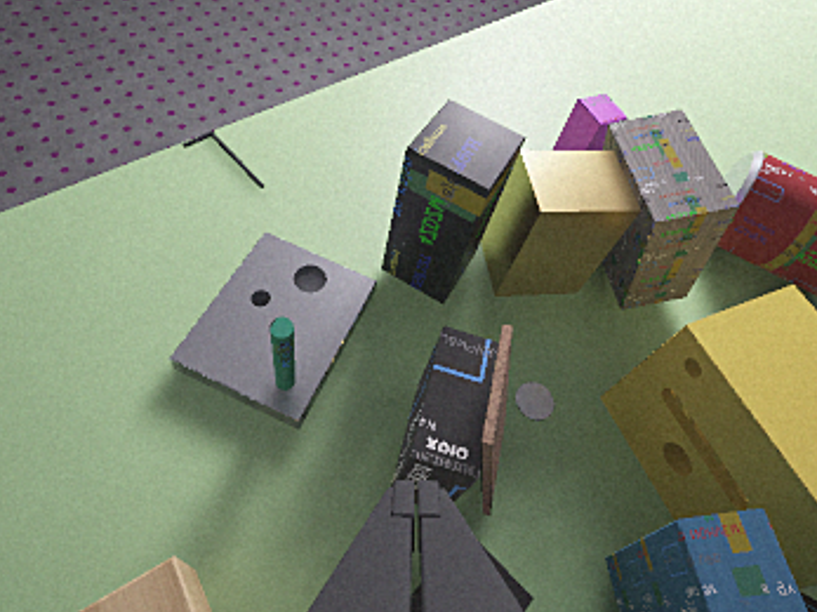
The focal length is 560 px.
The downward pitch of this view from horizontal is 59°.
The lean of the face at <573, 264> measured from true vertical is 0°.
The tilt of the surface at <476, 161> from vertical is 90°.
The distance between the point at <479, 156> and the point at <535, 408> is 16 cm.
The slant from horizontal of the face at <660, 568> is 75°.
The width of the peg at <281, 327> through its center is 1 cm.
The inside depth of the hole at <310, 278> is 1 cm.
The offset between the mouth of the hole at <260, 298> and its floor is 1 cm.
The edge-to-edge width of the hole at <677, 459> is 2 cm.
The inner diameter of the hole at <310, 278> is 2 cm.
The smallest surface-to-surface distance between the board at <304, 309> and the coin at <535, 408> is 11 cm.
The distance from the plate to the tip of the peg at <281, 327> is 7 cm.
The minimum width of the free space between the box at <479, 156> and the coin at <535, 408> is 7 cm.
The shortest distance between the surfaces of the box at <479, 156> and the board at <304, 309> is 2 cm.
